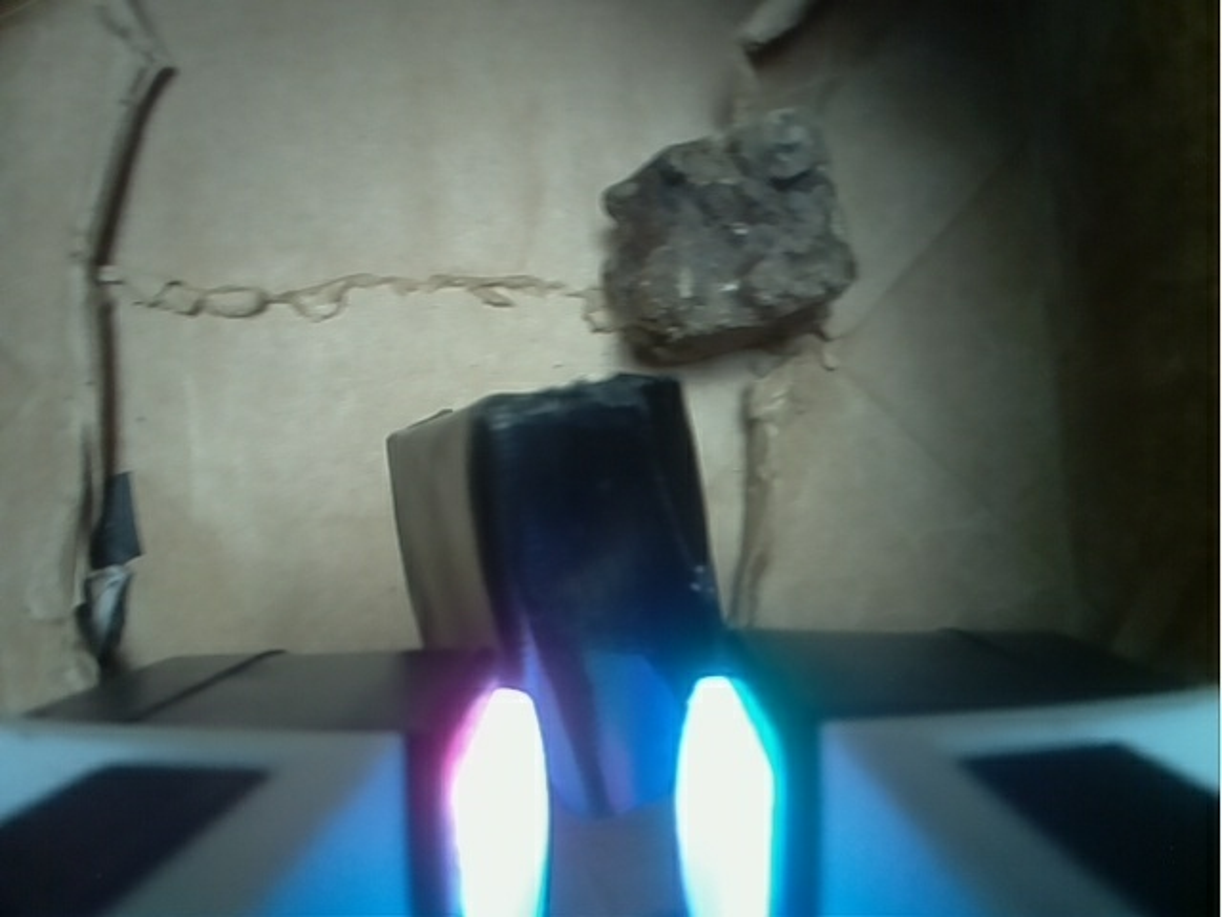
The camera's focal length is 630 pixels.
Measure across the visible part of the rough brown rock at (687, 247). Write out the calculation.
Physical size ≈ 3.4 cm
Edges: (602, 271), (836, 208)
Size in pixels = sqrt((836 - 602)^2 + (271 - 208)^2) = 242 px
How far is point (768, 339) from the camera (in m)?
0.101
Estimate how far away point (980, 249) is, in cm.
10.2
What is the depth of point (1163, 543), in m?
0.091
